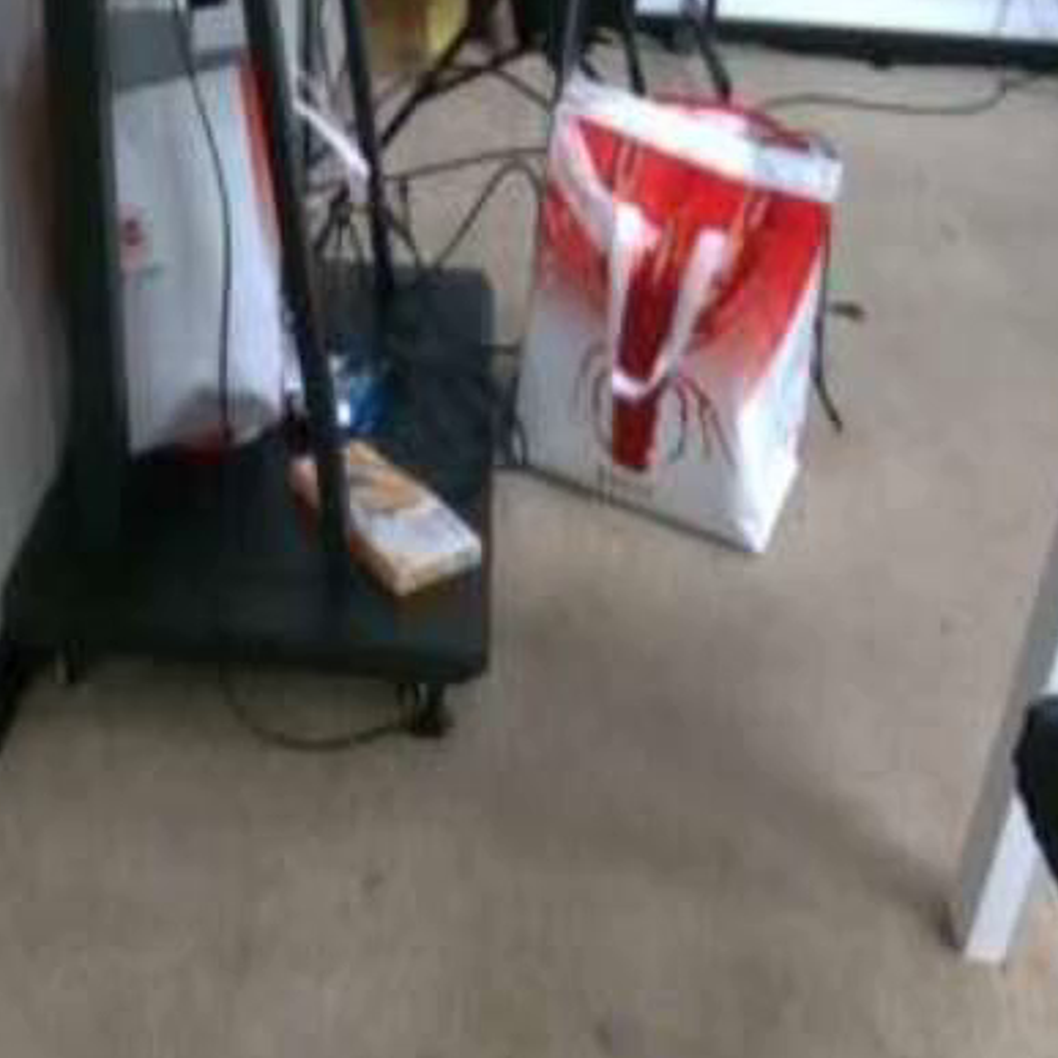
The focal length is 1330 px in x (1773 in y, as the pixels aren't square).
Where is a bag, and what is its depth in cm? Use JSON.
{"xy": [682, 206], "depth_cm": 126.2}
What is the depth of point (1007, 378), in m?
1.66
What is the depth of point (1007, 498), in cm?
145.0
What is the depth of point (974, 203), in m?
2.14
